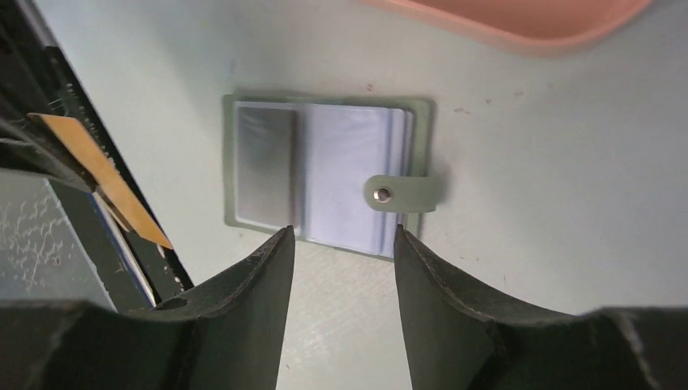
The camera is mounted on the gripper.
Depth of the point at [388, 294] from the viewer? 242 millimeters.
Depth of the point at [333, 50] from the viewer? 227 millimeters.
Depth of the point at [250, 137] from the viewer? 258 millimeters.
